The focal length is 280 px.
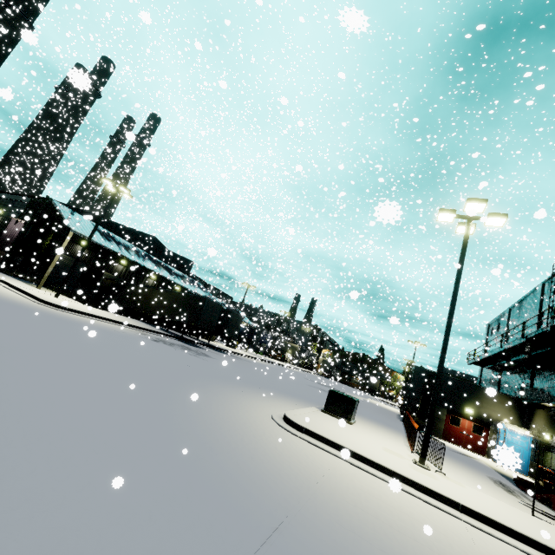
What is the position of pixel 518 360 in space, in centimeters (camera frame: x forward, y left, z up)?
(2234, -1938, -667)

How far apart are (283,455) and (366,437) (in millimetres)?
5973

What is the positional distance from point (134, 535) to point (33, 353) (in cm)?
661

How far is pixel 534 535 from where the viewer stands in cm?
643

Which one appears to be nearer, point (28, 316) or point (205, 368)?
point (28, 316)

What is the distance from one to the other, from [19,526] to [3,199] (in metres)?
42.0

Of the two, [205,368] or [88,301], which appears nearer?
[205,368]

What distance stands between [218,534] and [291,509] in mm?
1567

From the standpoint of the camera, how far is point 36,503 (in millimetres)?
2742

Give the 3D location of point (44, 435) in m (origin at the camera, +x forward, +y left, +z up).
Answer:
(3.89, 3.26, -2.22)

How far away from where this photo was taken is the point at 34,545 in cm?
233

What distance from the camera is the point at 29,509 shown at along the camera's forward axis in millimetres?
2646

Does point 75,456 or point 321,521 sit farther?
point 321,521

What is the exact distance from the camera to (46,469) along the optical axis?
128 inches

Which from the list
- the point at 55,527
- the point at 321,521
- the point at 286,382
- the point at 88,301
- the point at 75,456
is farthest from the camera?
the point at 88,301

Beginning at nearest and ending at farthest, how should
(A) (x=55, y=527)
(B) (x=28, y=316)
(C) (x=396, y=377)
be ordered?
(A) (x=55, y=527), (B) (x=28, y=316), (C) (x=396, y=377)

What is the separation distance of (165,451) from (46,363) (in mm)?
4392

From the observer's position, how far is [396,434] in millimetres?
14750

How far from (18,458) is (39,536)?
1.29 m

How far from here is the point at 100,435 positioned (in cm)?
443

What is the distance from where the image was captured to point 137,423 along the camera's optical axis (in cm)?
534

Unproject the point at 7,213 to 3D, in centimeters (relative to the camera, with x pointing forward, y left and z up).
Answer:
(2923, 2846, 671)

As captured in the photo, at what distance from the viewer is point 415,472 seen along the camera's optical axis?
838cm
